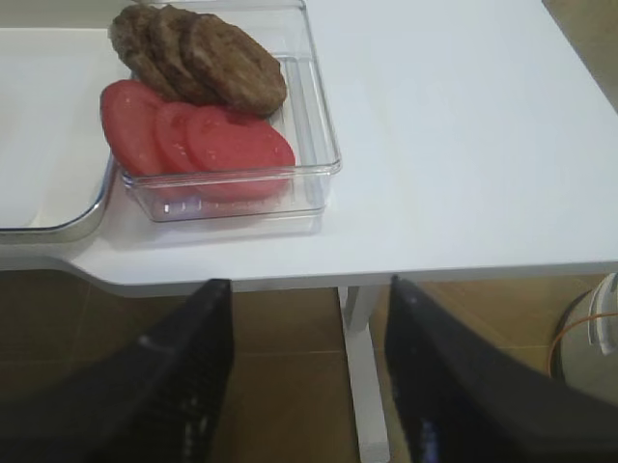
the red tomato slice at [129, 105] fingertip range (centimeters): 23
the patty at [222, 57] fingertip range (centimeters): 28
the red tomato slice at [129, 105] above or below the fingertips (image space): above
